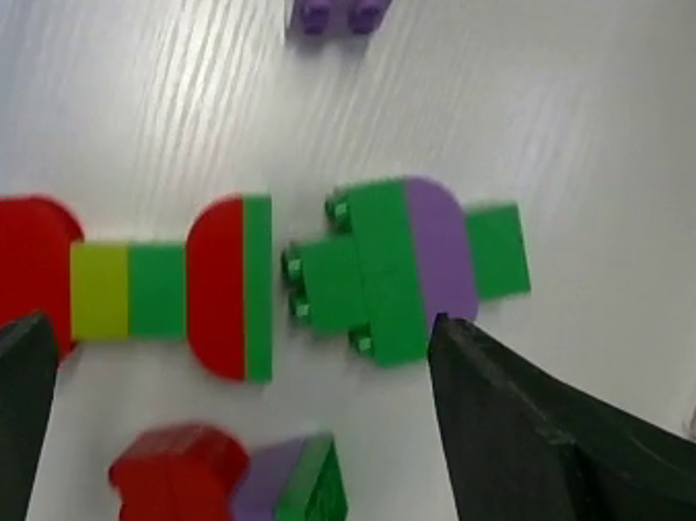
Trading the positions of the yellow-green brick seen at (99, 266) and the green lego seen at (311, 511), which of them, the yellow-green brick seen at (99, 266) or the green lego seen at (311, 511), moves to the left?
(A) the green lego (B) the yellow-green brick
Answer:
(A)
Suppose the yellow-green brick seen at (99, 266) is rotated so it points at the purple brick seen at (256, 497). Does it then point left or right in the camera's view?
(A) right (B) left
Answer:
(A)
